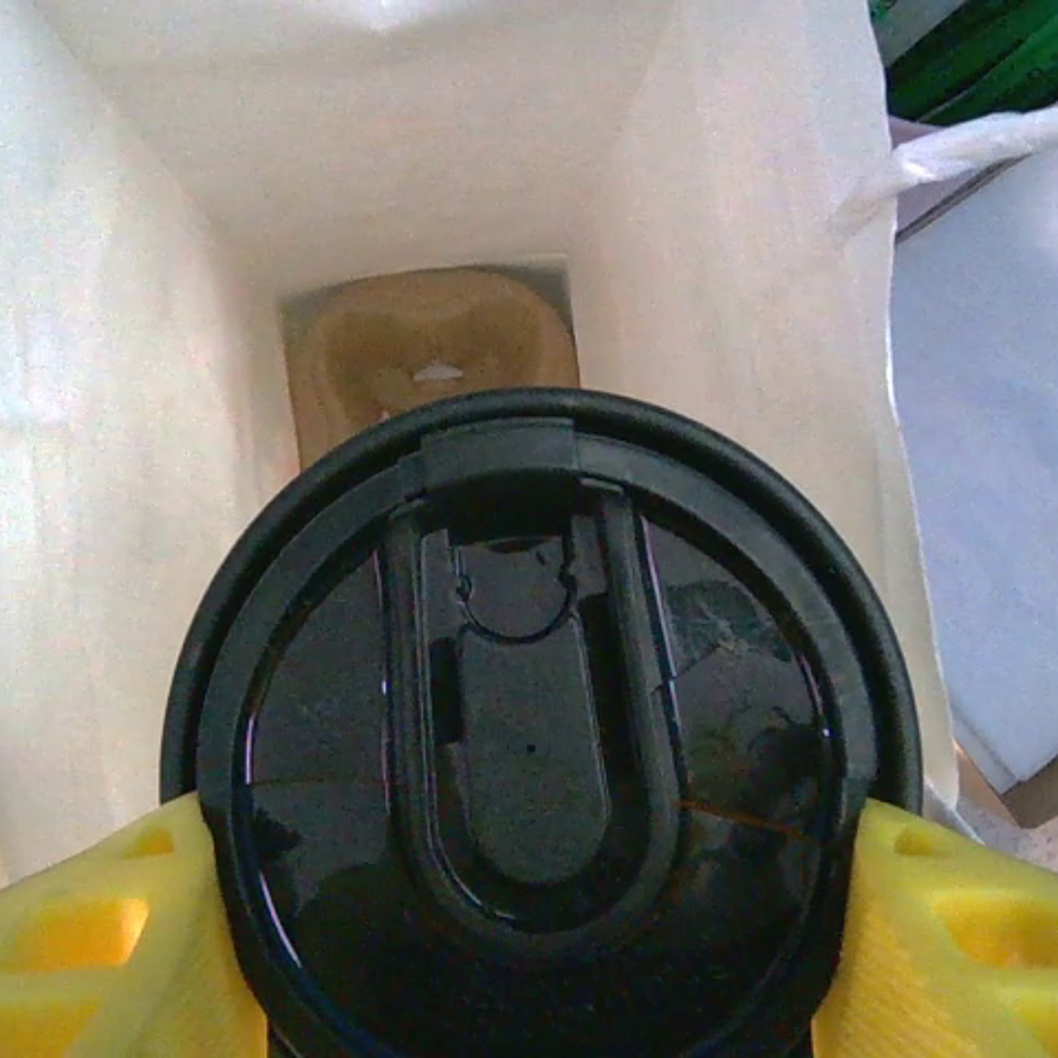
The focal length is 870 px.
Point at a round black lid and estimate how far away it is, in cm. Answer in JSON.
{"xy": [543, 706], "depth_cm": 8.4}
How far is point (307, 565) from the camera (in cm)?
8.7
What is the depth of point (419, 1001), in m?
0.08
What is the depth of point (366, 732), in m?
0.09
